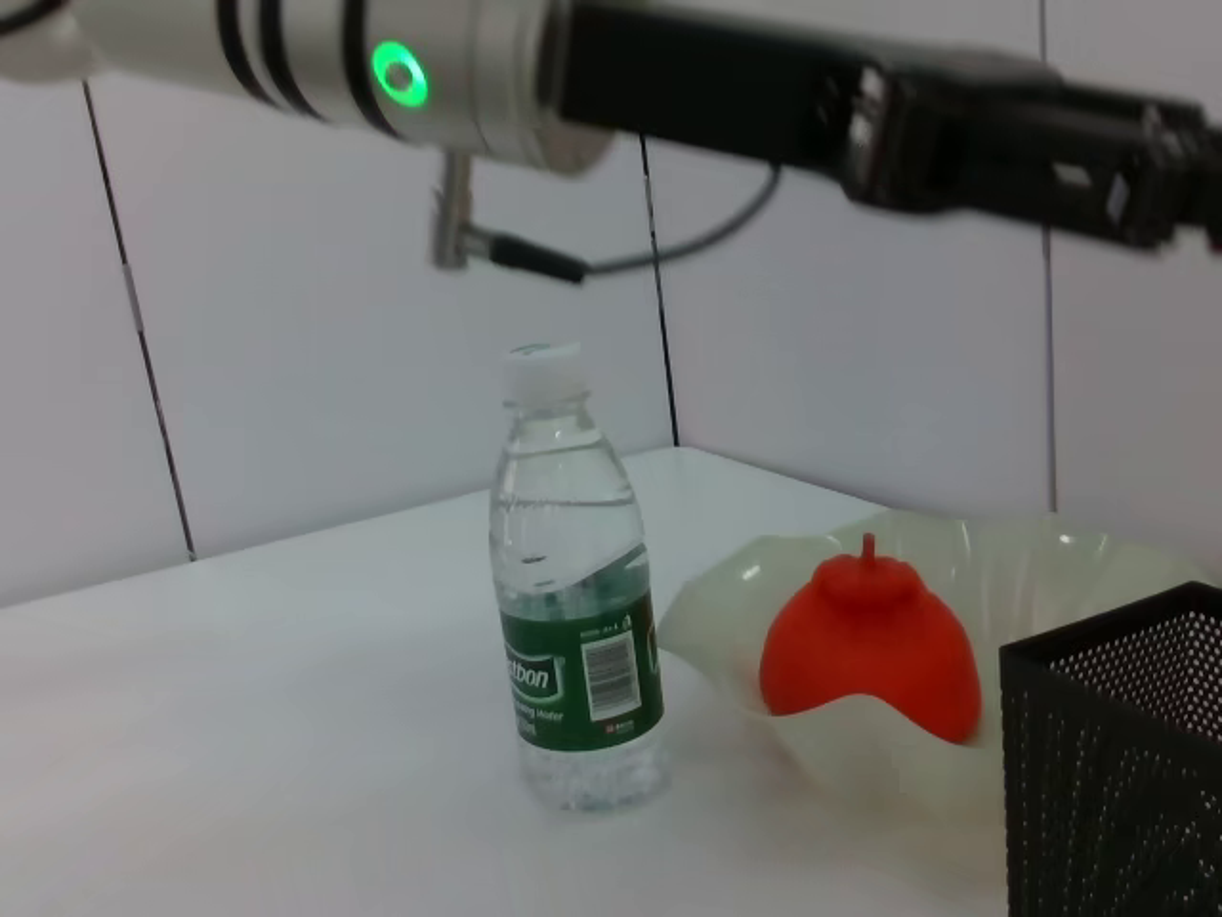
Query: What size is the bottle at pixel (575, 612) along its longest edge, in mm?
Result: End to end, the bottle at pixel (575, 612) spans about 176 mm.
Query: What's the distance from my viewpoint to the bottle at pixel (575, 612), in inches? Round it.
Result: The bottle at pixel (575, 612) sits 17 in from the camera.
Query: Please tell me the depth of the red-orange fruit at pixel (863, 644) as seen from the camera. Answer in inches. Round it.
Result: The red-orange fruit at pixel (863, 644) has a depth from the camera of 18 in.
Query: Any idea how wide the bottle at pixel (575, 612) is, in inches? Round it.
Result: Measured across, the bottle at pixel (575, 612) comes to 2 in.
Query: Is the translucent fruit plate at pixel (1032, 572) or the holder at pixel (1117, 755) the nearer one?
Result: In the comparison between the translucent fruit plate at pixel (1032, 572) and the holder at pixel (1117, 755), the closer to the camera is the holder.
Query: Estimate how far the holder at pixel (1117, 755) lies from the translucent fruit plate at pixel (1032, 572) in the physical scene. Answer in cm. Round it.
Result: Straight-line distance, the translucent fruit plate at pixel (1032, 572) to the holder at pixel (1117, 755): 28 cm.
